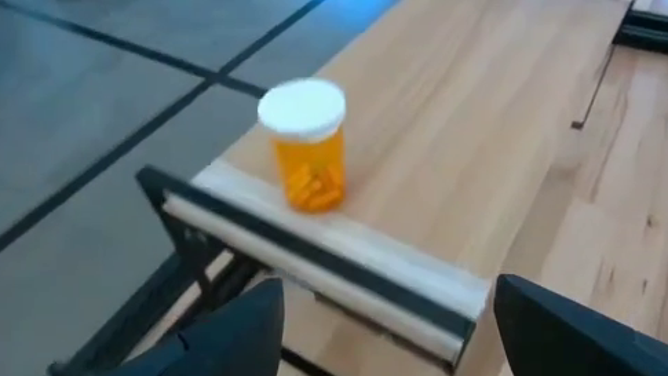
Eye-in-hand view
Not the length, the width: how wide is the small bottle located at x=302, y=109, in mm?
about 37 millimeters
What is the longest measurement of the small bottle located at x=302, y=109, in mm?
about 75 millimeters
How far back from the lens is the small bottle located at x=302, y=109, in mm?
about 228 millimeters
